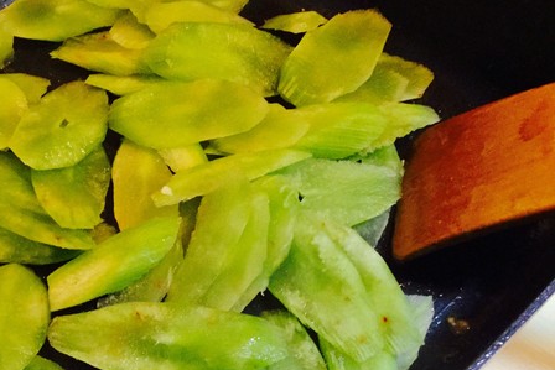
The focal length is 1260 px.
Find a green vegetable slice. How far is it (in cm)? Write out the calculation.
Position in the image: (170, 342)
Endpoints: (48, 337), (284, 349)
Size in pixels = √((284 − 48)² + (349 − 337)²) = 236 px
Actual size ≈ 8.3 cm
Depth = focal length × actual size ÷ size in pixels = 1260 × 8.3 ÷ 236 = 44.3 cm
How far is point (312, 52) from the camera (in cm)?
51.4
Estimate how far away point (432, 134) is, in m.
0.504
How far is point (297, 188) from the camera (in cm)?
47.9
